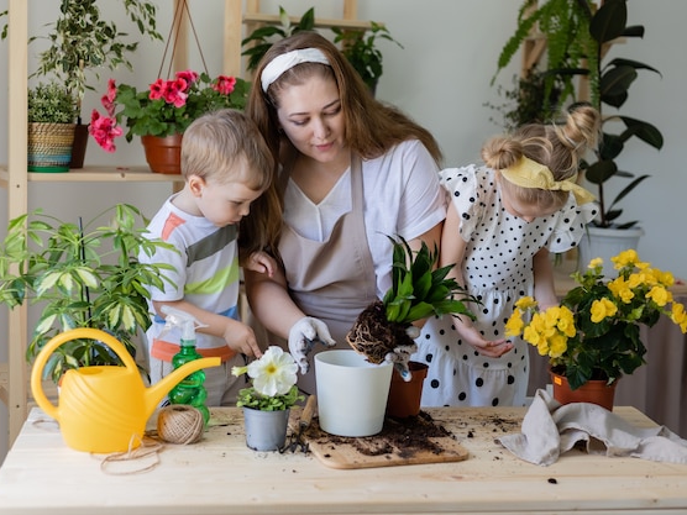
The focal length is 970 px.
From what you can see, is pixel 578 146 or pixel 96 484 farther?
pixel 578 146

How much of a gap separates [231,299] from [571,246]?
743 millimetres

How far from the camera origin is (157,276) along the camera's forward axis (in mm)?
1635

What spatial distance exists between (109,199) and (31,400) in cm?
73

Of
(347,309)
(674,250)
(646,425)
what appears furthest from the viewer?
(674,250)

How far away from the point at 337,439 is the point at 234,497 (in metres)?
0.27

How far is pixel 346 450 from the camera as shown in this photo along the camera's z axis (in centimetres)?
151

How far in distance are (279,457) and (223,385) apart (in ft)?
1.88

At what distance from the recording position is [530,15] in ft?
10.3

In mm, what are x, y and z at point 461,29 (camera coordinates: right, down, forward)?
(400, -774, 3263)

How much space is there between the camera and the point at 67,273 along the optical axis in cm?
148

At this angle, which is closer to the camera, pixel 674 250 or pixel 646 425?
pixel 646 425

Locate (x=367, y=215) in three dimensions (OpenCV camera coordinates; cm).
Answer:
(5, -9, 207)

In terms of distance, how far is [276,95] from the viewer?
1970mm

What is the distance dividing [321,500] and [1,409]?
1853mm

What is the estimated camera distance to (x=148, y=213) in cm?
293

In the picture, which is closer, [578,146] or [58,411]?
[58,411]

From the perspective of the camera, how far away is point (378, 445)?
1541 mm

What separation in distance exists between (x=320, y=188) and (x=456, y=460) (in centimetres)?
77

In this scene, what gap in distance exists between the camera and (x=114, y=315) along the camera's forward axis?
1.50 m

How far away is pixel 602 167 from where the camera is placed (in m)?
3.01

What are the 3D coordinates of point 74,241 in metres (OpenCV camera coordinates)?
(-0.43, -0.03, 1.55)

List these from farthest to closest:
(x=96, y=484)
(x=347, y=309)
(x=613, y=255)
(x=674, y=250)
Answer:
(x=674, y=250) > (x=613, y=255) > (x=347, y=309) > (x=96, y=484)
